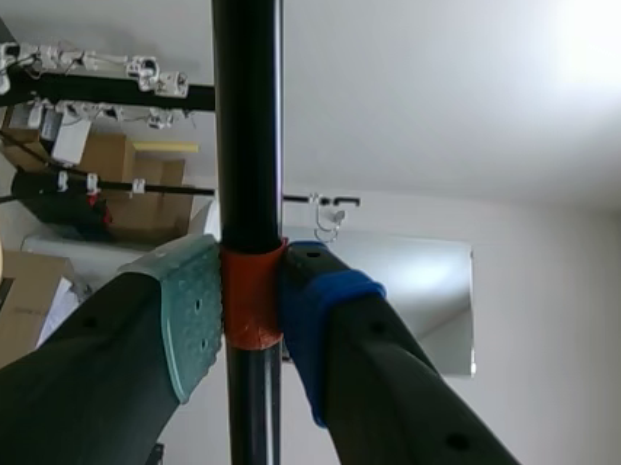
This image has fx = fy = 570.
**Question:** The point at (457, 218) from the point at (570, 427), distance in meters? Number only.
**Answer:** 1.00

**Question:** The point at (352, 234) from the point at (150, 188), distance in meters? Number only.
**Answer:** 1.08

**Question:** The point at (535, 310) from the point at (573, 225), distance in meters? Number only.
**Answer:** 0.45

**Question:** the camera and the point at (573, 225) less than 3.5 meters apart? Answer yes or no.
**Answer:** Yes

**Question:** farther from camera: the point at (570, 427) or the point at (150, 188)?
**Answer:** point at (570, 427)

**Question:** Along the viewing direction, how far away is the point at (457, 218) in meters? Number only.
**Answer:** 2.60

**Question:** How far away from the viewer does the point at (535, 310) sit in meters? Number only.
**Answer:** 2.49

